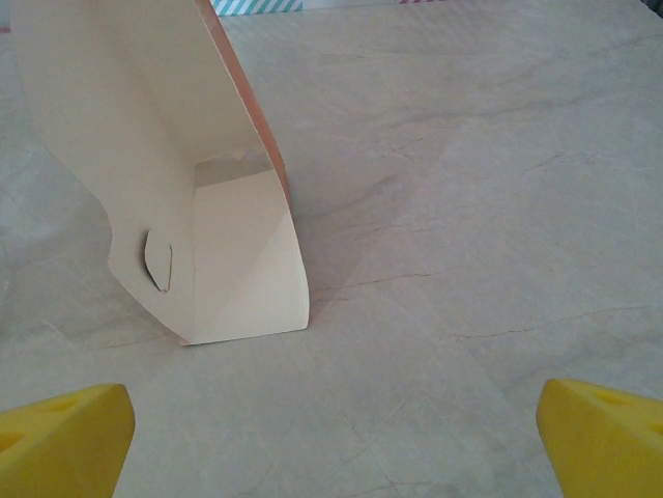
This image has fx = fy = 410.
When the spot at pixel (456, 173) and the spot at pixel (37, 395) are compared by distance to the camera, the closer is the spot at pixel (37, 395).
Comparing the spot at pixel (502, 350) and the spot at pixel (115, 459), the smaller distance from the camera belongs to the spot at pixel (115, 459).
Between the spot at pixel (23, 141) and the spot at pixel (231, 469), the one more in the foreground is the spot at pixel (231, 469).
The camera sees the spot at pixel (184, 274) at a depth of 189 mm.
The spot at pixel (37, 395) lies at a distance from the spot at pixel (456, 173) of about 229 mm.
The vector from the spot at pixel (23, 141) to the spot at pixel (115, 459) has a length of 282 mm.
